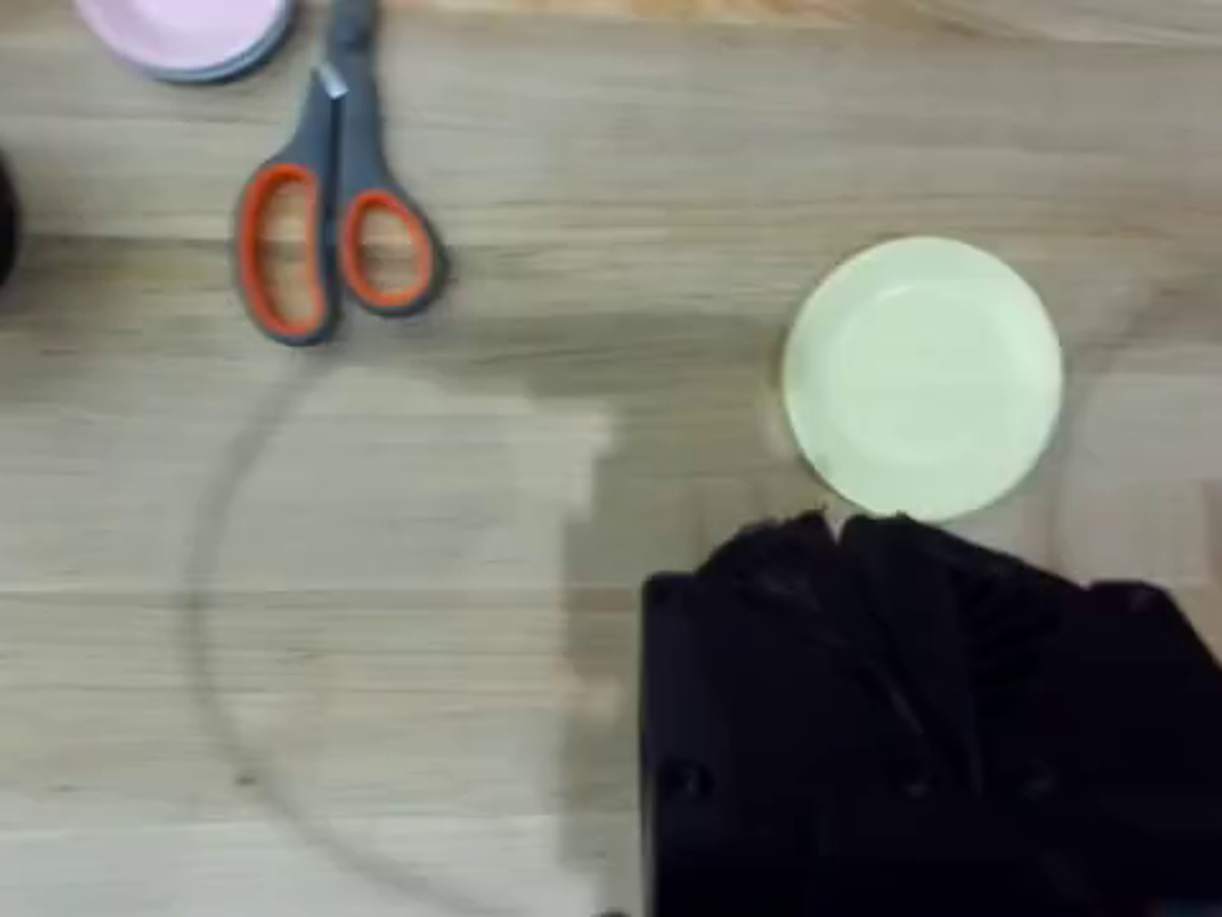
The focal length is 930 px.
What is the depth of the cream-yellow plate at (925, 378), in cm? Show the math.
True size ≈ 11.8 cm
Edges: (780, 379), (1065, 379)
Apparent size = 1065 - 780 = 285 px
Distance = focal length * true size / apparent size = 930 * 11.8 / 285 = 38.5 cm
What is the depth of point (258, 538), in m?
0.368
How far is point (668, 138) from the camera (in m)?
0.376
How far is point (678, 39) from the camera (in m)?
0.375
